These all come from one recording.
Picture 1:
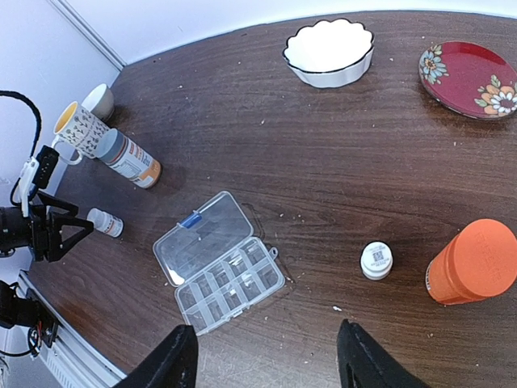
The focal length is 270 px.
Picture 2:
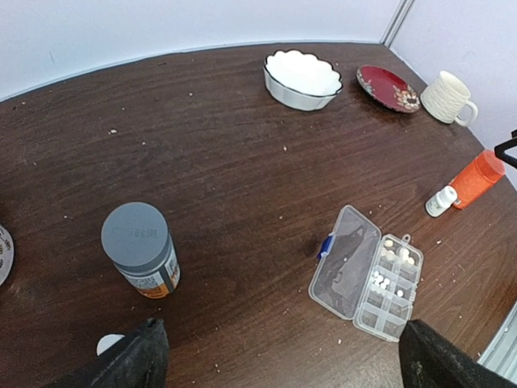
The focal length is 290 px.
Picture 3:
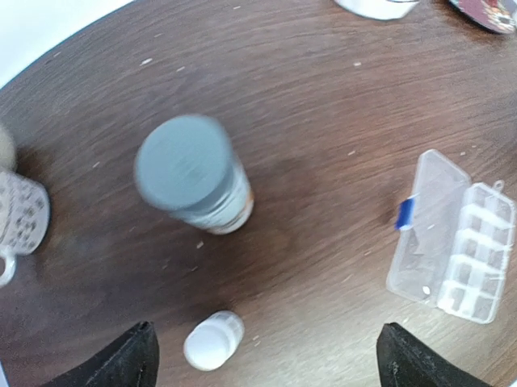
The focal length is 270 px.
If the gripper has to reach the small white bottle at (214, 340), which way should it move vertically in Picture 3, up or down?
Down
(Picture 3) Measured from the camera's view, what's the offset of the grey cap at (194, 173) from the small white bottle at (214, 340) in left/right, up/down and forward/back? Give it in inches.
Left: 0.1 inches / up: 4.1 inches / back: 1.1 inches
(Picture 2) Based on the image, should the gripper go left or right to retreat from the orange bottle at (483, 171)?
Left
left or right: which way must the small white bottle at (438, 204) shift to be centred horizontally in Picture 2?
Left
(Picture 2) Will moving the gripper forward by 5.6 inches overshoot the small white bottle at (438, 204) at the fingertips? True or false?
False
